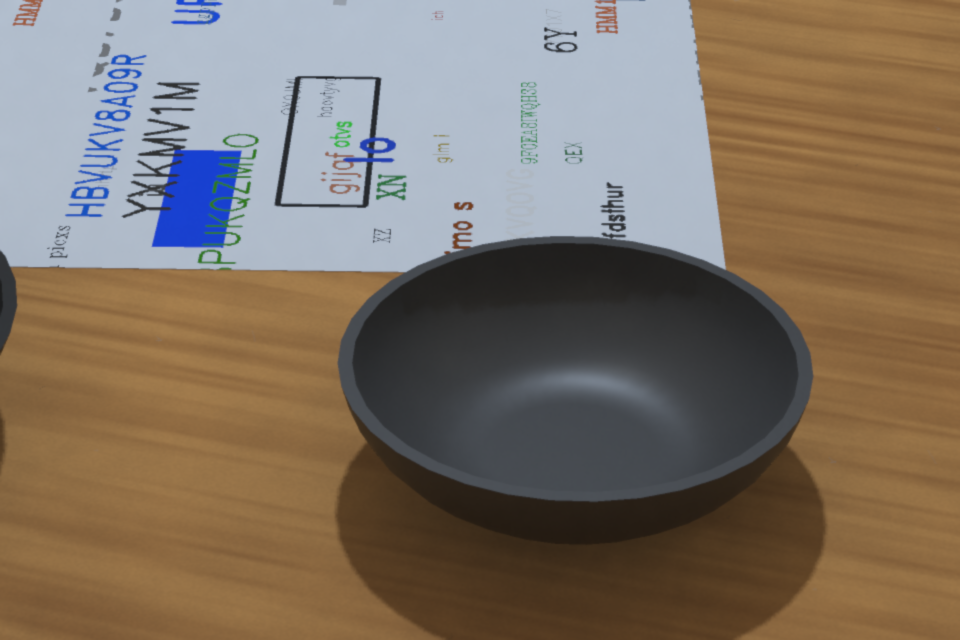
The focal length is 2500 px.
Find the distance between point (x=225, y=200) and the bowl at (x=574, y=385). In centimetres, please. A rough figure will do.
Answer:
12 cm
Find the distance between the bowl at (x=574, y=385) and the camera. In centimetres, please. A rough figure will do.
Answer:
55 cm
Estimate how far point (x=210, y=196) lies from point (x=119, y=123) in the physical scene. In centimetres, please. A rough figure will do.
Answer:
5 cm
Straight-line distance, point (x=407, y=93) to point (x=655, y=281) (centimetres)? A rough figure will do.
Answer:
14 cm
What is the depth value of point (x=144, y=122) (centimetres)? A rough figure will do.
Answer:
65 cm
